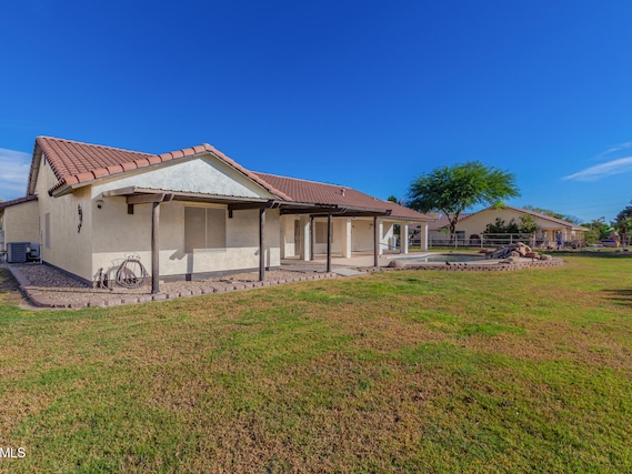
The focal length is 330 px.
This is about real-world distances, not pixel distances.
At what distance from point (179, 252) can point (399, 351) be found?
8.30 meters

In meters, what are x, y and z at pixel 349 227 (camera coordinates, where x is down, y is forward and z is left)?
(-0.63, 21.42, -2.10)

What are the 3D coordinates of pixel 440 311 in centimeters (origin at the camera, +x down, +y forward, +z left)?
(162, 739, -270)

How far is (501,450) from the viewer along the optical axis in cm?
270

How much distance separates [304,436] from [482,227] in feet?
166

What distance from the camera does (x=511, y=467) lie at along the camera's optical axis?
2.50m

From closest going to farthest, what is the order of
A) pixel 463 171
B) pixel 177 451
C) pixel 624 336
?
pixel 177 451 → pixel 624 336 → pixel 463 171

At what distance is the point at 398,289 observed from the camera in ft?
33.4

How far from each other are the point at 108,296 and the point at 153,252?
58.3 inches

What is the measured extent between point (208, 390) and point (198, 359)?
964mm

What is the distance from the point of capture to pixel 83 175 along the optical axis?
847 cm

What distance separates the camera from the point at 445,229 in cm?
5050

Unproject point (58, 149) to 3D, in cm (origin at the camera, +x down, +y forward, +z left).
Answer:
(-316, 1165, 931)

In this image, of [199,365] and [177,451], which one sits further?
[199,365]

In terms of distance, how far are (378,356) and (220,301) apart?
4696mm

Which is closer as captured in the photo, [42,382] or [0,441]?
[0,441]

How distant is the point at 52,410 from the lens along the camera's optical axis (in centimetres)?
308

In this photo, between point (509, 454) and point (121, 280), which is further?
point (121, 280)

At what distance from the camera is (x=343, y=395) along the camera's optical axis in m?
3.52

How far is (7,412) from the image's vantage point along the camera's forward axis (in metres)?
3.02

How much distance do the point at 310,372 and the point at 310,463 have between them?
158 cm

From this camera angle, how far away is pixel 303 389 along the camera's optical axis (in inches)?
143

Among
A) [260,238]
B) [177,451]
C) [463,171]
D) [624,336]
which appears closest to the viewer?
[177,451]
